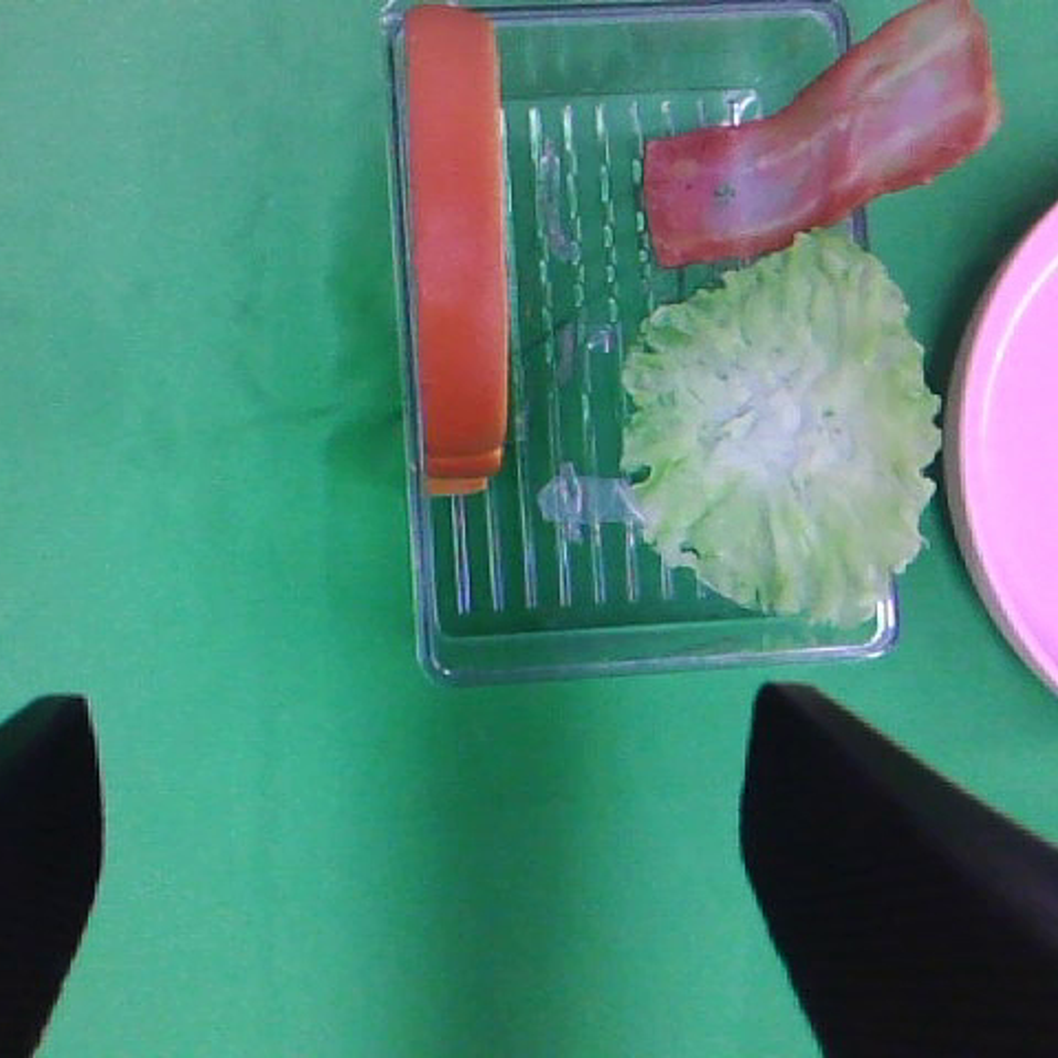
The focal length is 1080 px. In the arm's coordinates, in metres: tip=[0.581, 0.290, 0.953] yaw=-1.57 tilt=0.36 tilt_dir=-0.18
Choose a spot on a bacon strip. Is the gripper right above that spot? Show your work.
Bacon strip: at (904, 104)
Where the gripper would land: (355, 574)
Gap right in the picture: about 0.139 m
Gap up in the picture: about 0.130 m
Picture right, in the arm's axes = (cos(yaw), sin(yaw)) = (cos(-1.57), sin(-1.57)) = (0.001, -1.000)
Picture up, in the arm's axes = (-sin(yaw), cos(yaw)) = (1.000, 0.001)
Move = gap right * picture right + gap up * picture up = 0.139 * (0.001, -1.000) + 0.130 * (1.000, 0.001) = (0.130, -0.139) m
New position = tip + move = (0.581, 0.290) + (0.130, -0.139) = (0.711, 0.151) m
Length of the move = sqrt(0.130^2 + (-0.139)^2) = 0.190 m
Lined up (within 0.02 m)? 0.190 >= 0.02, so no
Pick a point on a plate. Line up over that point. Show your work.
Plate: at (1037, 408)
Where the gripper would land: (355, 574)
Gap right in the picture: about 0.217 m
Gap up in the picture: about 0.056 m
Picture right, in the arm's axes = (cos(yaw), sin(yaw)) = (cos(-1.57), sin(-1.57)) = (0.001, -1.000)
Picture up, in the arm's axes = (-sin(yaw), cos(yaw)) = (1.000, 0.001)
Move = gap right * picture right + gap up * picture up = 0.217 * (0.001, -1.000) + 0.056 * (1.000, 0.001) = (0.056, -0.217) m
New position = tip + move = (0.581, 0.290) + (0.056, -0.217) = (0.637, 0.073) m
Length of the move = sqrt(0.056^2 + (-0.217)^2) = 0.224 m
Lined up before moving (within 0.02 m)? 0.224 >= 0.02, so no
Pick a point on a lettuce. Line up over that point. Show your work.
Lettuce: at (783, 439)
Where the gripper would land: (355, 574)
Gap right in the picture: about 0.133 m
Gap up in the picture: about 0.044 m
Picture right, in the arm's axes = (cos(yaw), sin(yaw)) = (cos(-1.57), sin(-1.57)) = (0.001, -1.000)
Picture up, in the arm's axes = (-sin(yaw), cos(yaw)) = (1.000, 0.001)
Move = gap right * picture right + gap up * picture up = 0.133 * (0.001, -1.000) + 0.044 * (1.000, 0.001) = (0.044, -0.133) m
New position = tip + move = (0.581, 0.290) + (0.044, -0.133) = (0.625, 0.157) m
Length of the move = sqrt(0.044^2 + (-0.133)^2) = 0.140 m
Lined up before moving (within 0.02 m)? 0.140 >= 0.02, so no
